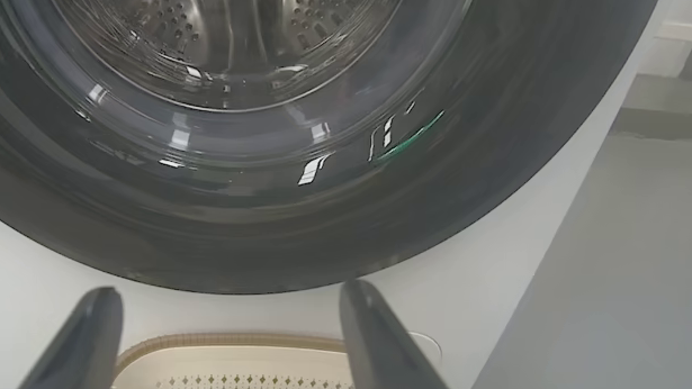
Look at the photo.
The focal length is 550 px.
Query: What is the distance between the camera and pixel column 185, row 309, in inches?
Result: ~18.7 in
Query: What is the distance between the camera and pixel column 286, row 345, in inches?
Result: ~19.9 in
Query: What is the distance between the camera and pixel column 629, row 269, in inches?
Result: ~36.6 in
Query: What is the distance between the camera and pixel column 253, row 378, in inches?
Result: ~20.1 in
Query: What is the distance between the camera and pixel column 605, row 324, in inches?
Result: ~32.0 in
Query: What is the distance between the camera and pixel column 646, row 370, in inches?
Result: ~29.5 in
